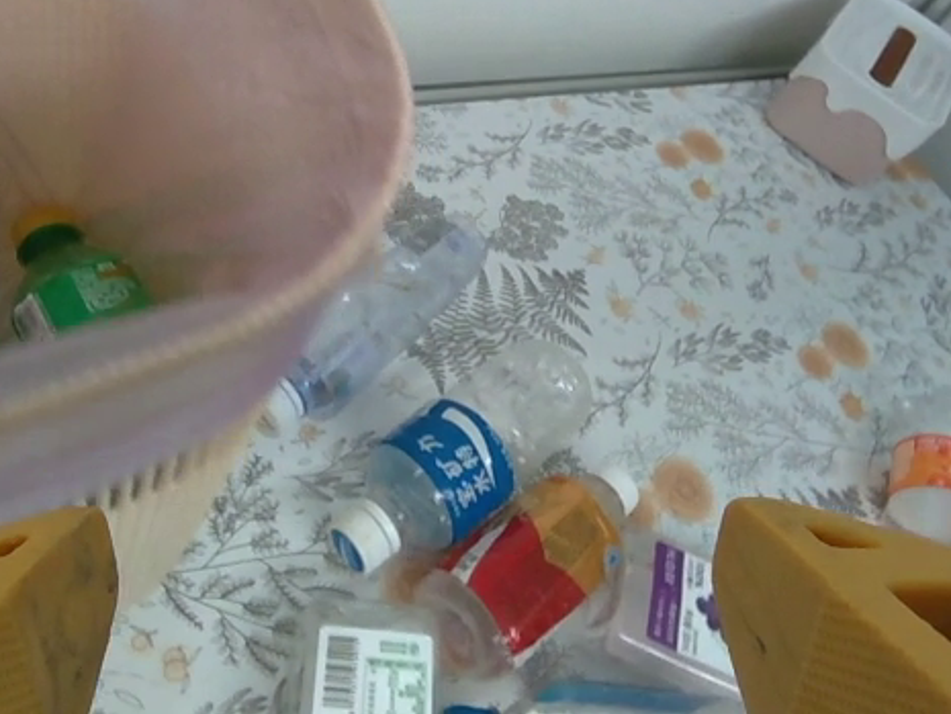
Going 40 cm along the direction the fingers point: short of the green bottle located at column 76, row 283 still? no
Tell me the sideways distance I'd have to cover to line up with the green bottle located at column 76, row 283. Tell me briefly. Should be 14.8 cm left.
Check whether the blue-labelled bottle located at column 450, row 467 sits less than 20 cm away from the jaw tips. no
